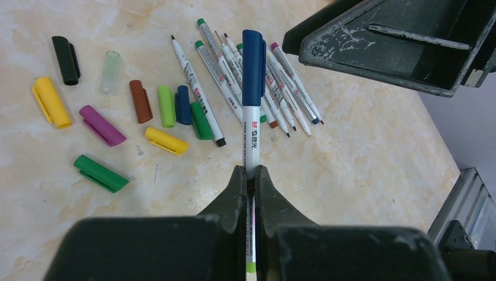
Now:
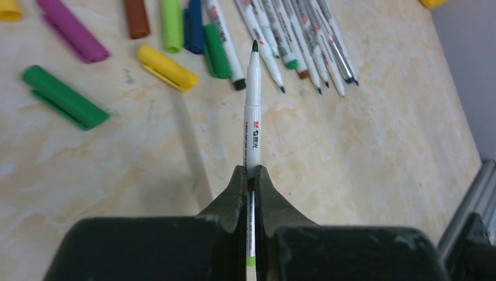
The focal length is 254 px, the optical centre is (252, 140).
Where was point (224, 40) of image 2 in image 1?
[206, 111]
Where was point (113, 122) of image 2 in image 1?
[131, 184]
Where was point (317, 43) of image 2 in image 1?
[283, 97]
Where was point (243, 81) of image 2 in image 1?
[222, 139]
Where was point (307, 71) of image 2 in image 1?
[276, 121]
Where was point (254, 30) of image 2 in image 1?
[229, 99]
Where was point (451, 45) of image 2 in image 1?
hidden
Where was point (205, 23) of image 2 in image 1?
[191, 102]
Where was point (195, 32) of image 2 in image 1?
[184, 109]
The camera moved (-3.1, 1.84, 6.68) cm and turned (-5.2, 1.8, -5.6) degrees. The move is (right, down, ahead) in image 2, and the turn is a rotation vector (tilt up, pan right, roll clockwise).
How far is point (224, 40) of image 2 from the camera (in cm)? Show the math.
Same point in image 1: (206, 111)
Lens distortion: small
With the camera's turn undone = (206, 111) rotated by (5.2, -1.8, 5.6) degrees = (201, 82)
Shift in y = 82 - 40 = 42 px
Pixels from centre = 82 - 140 = -58 px
Depth = (focal length · move down - pixels from centre · move ahead) / shift = (254 · 1.84 - (-58) · 6.68) / 42 = (467.36 - (-387.44)) / 42 = 854.8 / 42 = 20.4 cm
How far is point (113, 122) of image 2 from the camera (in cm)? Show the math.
Same point in image 1: (131, 184)
Lens distortion: small
With the camera's turn undone = (131, 184) rotated by (5.2, -1.8, 5.6) degrees = (120, 149)
Shift in y = 149 - 122 = 27 px
Pixels from centre = 149 - 140 = 9 px
Depth = (focal length · move down - pixels from centre · move ahead) / shift = (254 · 1.84 - 9 · 6.68) / 27 = (467.36 - 60.12) / 27 = 407.24 / 27 = 15.1 cm
